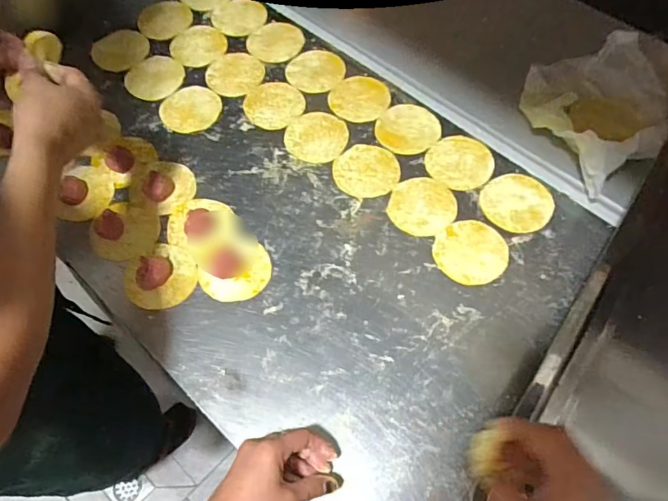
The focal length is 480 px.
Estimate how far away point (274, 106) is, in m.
0.668
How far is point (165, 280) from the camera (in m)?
0.544
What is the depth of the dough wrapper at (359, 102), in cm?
66.9
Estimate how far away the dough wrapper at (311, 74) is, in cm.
70.0
